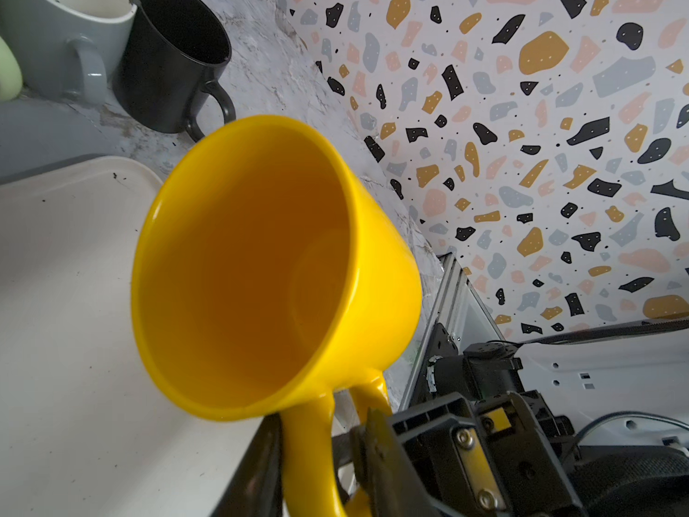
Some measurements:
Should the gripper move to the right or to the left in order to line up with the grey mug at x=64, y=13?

left

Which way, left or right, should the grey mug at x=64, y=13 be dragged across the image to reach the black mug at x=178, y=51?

right

